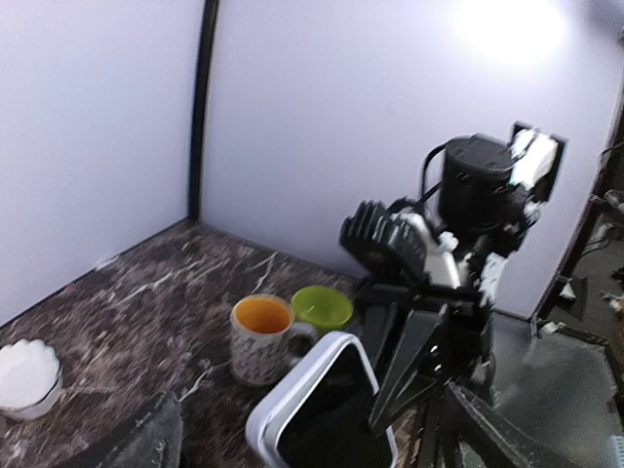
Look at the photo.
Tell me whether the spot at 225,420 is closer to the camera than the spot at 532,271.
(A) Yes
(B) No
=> A
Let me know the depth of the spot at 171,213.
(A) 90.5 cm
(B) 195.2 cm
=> A
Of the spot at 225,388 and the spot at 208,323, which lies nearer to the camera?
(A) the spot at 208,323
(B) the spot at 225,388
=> B
